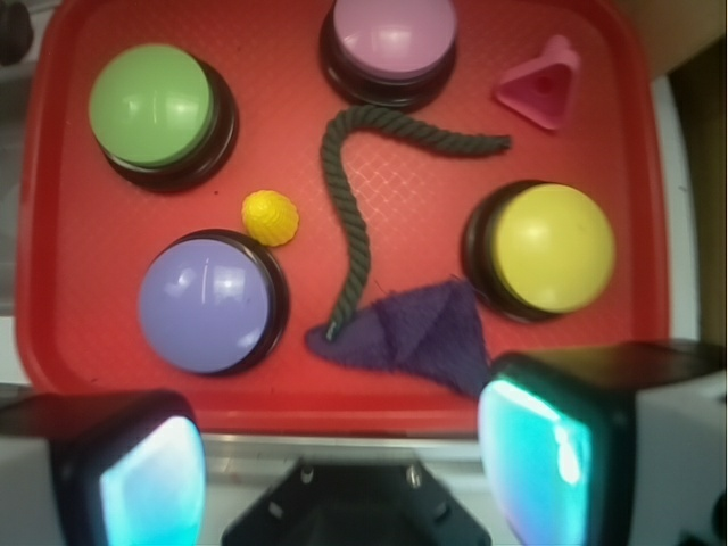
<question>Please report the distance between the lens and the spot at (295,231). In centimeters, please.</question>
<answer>About 22.8 centimeters.</answer>
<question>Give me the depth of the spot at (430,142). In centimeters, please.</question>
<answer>About 23.1 centimeters.</answer>
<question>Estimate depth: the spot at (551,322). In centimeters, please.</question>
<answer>About 23.6 centimeters.</answer>
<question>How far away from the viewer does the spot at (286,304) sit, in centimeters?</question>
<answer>About 22.4 centimeters.</answer>
